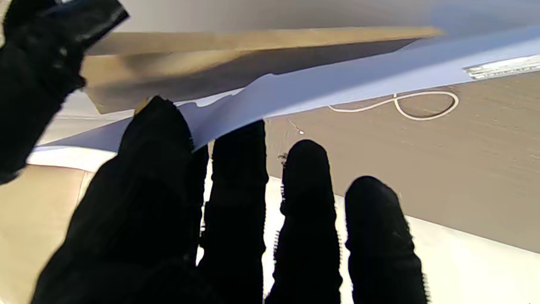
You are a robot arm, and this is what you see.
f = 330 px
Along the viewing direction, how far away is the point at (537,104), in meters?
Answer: Close to 0.269 m.
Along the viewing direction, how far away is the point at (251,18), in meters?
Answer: Close to 0.245 m.
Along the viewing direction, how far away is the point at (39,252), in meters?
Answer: Close to 0.428 m.
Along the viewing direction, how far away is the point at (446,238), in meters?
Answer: Close to 0.509 m.
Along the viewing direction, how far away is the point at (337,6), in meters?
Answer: Close to 0.222 m.
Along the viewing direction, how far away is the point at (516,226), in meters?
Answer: Close to 0.460 m.
